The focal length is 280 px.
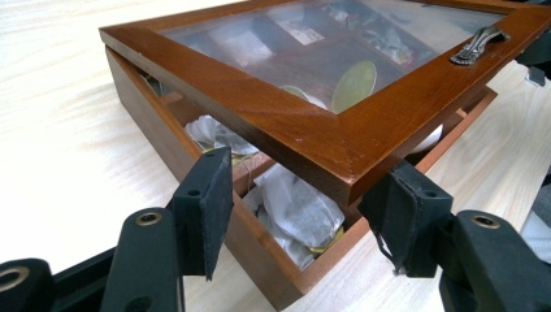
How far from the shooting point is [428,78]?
10.8 centimetres

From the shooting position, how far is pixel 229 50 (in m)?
0.18

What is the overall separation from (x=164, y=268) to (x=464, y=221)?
0.212 ft

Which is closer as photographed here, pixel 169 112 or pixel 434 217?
pixel 434 217

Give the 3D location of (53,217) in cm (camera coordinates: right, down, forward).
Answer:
(-12.8, 3.6, 16.2)

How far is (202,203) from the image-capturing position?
71 mm

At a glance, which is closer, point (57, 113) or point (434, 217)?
point (434, 217)

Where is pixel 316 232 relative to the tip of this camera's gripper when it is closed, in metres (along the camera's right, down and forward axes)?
(0.013, 0.034, 0.040)

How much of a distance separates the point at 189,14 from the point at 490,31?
0.20 metres

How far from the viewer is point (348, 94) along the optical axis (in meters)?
0.11

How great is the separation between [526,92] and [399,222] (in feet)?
1.44

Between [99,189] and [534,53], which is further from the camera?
[534,53]

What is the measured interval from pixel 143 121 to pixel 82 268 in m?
0.14

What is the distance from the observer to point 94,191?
0.17 metres

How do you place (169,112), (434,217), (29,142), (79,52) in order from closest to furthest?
1. (434,217)
2. (169,112)
3. (29,142)
4. (79,52)

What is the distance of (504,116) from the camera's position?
32.9cm

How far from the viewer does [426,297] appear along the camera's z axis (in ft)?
0.59

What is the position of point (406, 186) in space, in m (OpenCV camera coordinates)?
(0.034, 0.008, 0.073)

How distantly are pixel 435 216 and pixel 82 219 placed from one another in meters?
0.18

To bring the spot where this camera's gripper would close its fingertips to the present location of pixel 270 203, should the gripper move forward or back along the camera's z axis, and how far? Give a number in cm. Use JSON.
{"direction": "forward", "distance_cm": 3.8}

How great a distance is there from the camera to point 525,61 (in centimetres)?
20.7

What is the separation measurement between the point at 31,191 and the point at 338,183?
190 mm

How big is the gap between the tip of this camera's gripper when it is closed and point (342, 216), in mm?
61

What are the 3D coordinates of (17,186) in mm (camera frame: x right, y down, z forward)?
(-155, 18, 168)

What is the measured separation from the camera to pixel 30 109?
0.661ft

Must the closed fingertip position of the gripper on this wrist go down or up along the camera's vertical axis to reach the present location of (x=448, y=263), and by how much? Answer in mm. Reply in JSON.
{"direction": "down", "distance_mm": 18}

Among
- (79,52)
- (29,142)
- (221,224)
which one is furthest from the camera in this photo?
(79,52)
